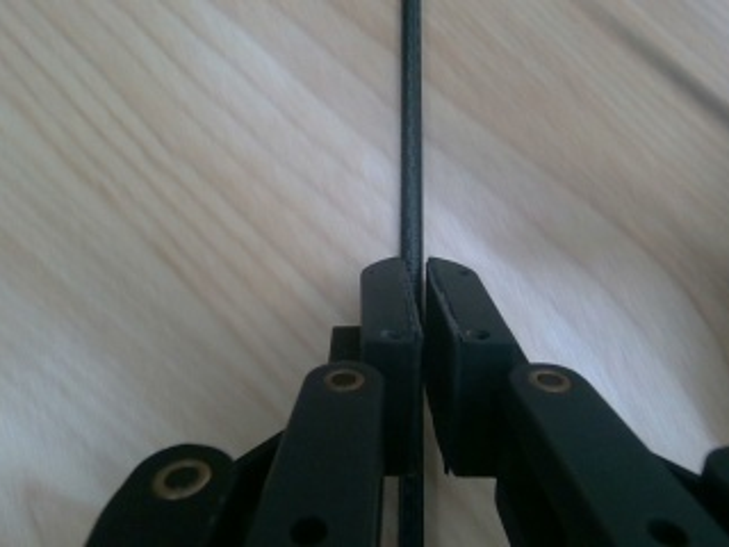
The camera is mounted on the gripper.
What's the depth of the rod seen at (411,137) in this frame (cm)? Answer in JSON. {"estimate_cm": 11.9}
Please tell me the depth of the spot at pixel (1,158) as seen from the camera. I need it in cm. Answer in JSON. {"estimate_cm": 12.1}
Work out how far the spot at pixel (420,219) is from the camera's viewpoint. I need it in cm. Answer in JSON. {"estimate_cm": 11.6}
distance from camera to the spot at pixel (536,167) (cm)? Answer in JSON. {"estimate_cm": 11.8}
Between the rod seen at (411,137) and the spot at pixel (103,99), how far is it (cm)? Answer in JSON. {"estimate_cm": 7.7}
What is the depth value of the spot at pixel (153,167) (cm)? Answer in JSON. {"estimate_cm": 12.0}
